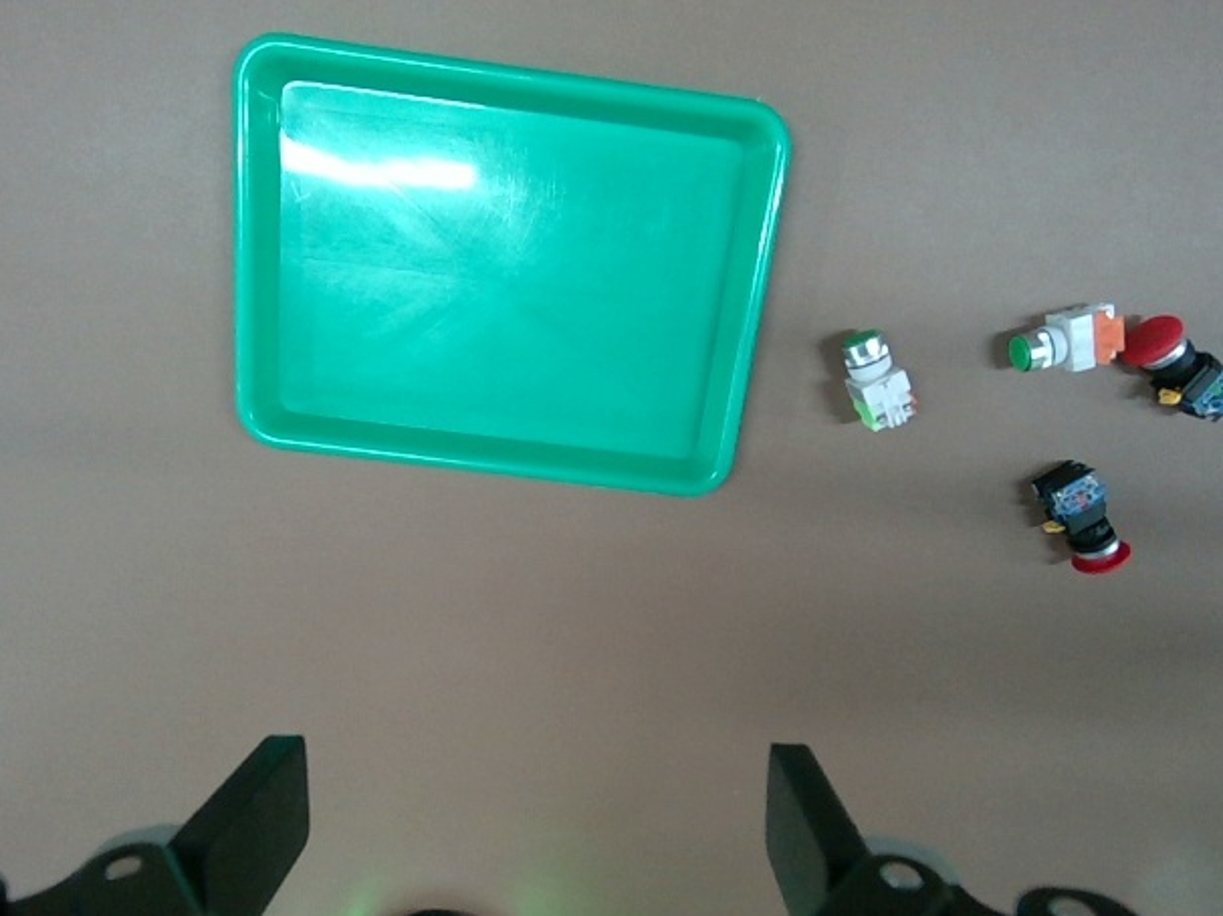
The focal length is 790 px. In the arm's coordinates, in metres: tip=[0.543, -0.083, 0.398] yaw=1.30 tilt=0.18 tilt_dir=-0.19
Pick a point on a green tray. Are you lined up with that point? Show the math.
Green tray: pixel (503, 267)
Going straight down, the gripper lands at: (563, 429)
Offset right in the picture ~ -0.036 m
Offset up in the picture ~ 0.111 m
Picture right, in the arm's axes = (cos(yaw), sin(yaw)) = (cos(1.30), sin(1.30)) = (0.267, 0.964)
Picture up, in the arm's axes = (-sin(yaw), cos(yaw)) = (-0.964, 0.267)
Move = offset right * picture right + offset up * picture up = -0.036 * (0.267, 0.964) + 0.111 * (-0.964, 0.267) = (-0.117, -0.005) m
Goal = tip + move = (0.543, -0.083) + (-0.117, -0.005) = (0.426, -0.088) m
Length of the move = sqrt((-0.117)**2 + (-0.005)**2) = 0.117 m
Lined up (within 0.02 m)? 0.117 >= 0.02, so no
